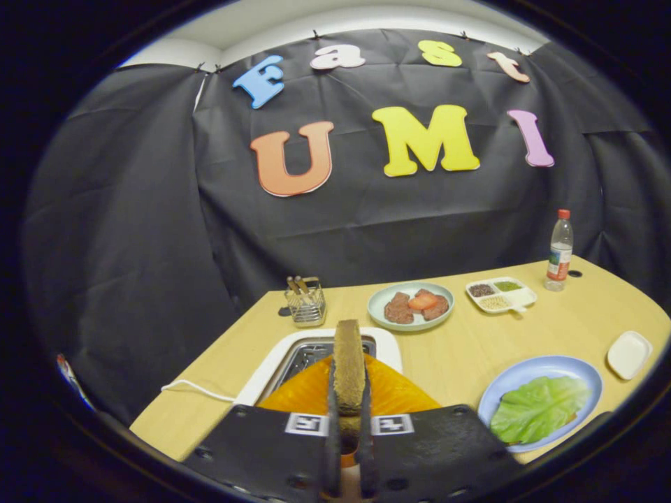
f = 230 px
am i right that the spot at pixel x=351, y=311 is further from camera than the wooden table at x=463, y=349
(Use "null" if it's out of view.)
yes
Say the depth of the spot at pixel x=489, y=135.
59.3 centimeters
What distance is the spot at pixel x=517, y=116 from the camera at?
51.3 centimeters
